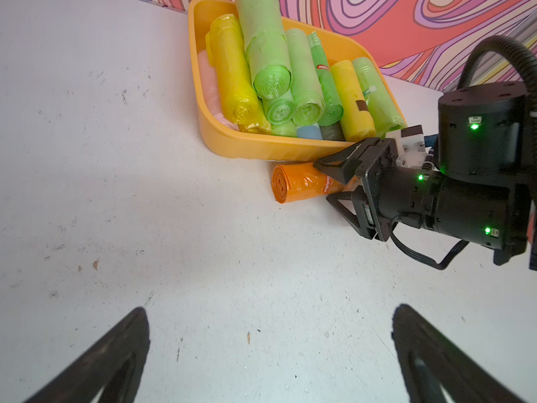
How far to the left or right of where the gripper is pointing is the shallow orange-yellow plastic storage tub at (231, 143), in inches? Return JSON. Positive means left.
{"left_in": 1.6}
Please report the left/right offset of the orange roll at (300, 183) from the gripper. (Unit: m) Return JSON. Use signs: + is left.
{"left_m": -0.041}
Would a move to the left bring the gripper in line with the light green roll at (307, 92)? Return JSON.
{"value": false}
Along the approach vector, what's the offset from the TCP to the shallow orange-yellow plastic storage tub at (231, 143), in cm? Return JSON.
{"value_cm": 21.0}
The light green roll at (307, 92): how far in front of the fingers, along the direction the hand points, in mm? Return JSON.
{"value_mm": 273}
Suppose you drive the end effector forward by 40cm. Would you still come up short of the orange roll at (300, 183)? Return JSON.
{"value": false}
